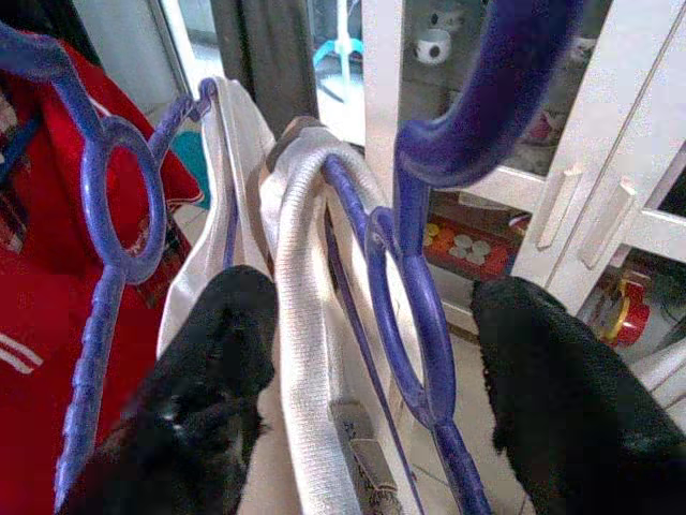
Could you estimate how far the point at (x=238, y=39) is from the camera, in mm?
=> The depth is 1113 millimetres.
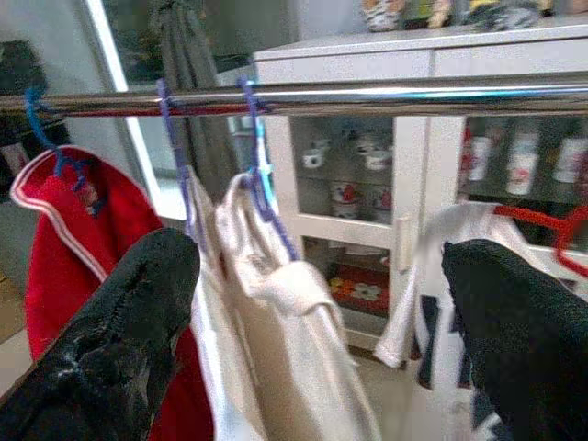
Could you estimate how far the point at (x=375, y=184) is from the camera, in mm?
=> The depth is 926 millimetres.
